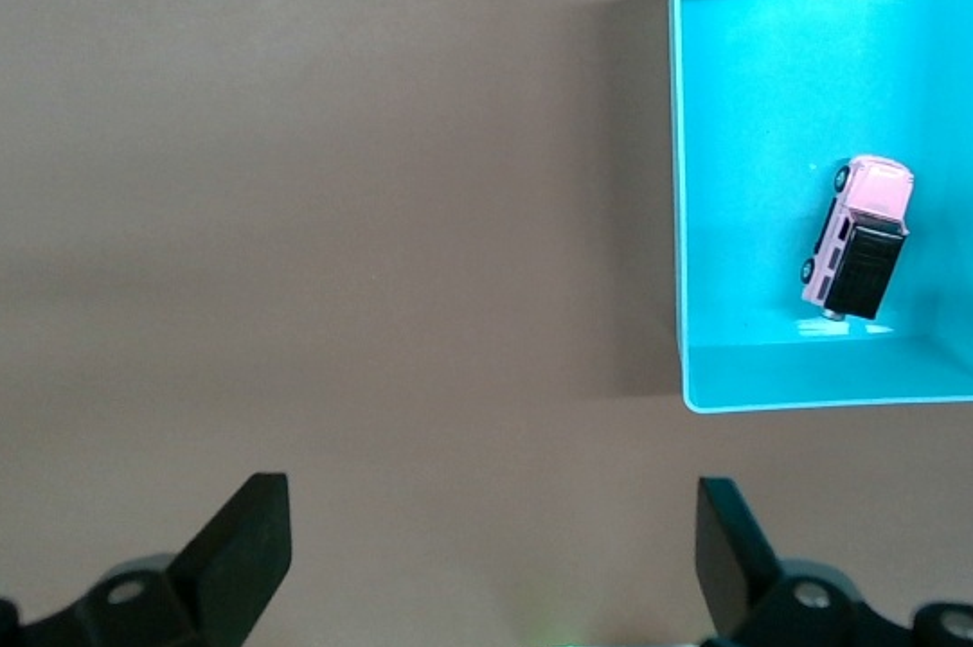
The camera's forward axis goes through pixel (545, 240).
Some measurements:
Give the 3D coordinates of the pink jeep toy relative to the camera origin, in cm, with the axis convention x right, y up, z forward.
[21.6, -2.4, 49.6]
